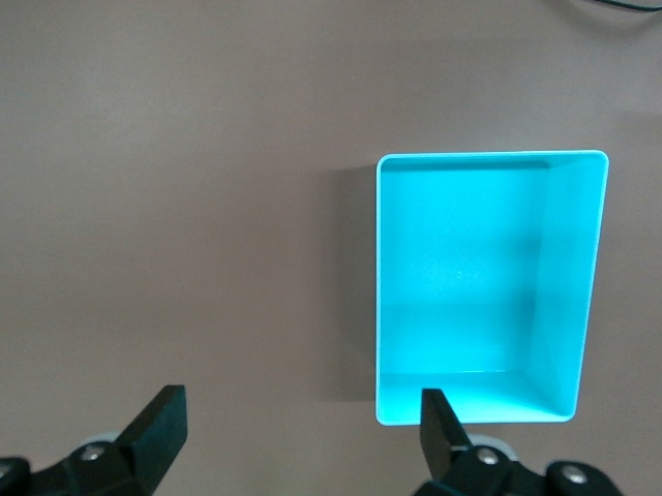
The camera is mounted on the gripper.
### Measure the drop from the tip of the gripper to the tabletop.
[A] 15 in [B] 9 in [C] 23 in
A

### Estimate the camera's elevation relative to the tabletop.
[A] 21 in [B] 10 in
A

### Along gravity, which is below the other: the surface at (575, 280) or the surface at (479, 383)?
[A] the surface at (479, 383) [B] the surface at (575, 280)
A

